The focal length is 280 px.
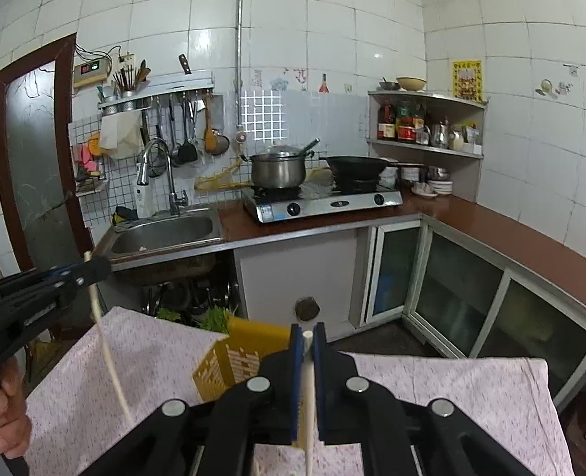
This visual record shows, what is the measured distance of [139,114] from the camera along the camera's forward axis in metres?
1.050

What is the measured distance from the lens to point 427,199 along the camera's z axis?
4.897ft

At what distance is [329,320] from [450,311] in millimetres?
644

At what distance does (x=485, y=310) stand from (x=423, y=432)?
1244mm

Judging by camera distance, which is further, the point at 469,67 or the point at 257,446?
the point at 469,67

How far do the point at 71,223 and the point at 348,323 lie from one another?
169.6cm

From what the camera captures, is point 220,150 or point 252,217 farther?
point 220,150

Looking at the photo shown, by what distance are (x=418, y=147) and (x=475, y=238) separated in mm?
679

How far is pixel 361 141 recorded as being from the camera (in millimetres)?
1666

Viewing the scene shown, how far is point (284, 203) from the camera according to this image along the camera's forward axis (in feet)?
3.547

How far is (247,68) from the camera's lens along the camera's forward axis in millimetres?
1261

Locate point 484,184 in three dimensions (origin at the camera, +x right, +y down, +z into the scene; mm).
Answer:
(1189, -359, 1402)

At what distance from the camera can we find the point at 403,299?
1.485m

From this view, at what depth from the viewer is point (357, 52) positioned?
141.8 centimetres

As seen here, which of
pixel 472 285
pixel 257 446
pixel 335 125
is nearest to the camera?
pixel 257 446

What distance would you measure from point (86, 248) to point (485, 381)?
182.3 cm

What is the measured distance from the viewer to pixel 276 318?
4.078ft

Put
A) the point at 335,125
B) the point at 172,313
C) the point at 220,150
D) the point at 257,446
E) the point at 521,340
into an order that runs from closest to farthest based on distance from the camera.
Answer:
the point at 257,446
the point at 521,340
the point at 172,313
the point at 220,150
the point at 335,125

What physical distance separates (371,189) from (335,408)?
1.312 meters

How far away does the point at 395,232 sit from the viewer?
1249 millimetres

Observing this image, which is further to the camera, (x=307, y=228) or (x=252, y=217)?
(x=252, y=217)

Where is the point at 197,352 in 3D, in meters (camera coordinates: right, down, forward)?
(-0.194, 0.224, 0.493)

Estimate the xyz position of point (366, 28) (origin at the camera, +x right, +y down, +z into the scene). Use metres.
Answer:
(0.453, -1.380, 1.365)
